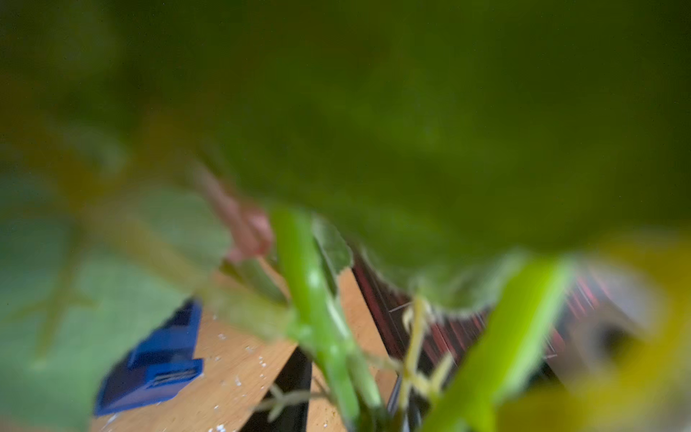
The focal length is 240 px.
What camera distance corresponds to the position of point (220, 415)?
0.271 m

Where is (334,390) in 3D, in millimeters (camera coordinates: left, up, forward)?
(5, -46, 69)

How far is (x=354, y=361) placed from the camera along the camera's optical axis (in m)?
0.078

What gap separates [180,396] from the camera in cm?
24.8

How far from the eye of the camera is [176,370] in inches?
7.94

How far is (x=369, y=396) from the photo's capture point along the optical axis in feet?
0.223

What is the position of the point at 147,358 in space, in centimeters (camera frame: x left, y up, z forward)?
(16.7, -10.8, 19.7)

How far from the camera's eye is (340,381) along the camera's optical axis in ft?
0.235

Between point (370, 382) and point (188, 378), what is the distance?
22.4cm

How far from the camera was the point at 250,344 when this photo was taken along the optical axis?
0.340 meters

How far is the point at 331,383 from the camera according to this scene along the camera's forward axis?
0.070 metres

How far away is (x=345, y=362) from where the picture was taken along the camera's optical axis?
0.257 feet

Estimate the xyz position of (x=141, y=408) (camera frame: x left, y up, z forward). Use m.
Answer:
(0.191, -0.162, 0.219)
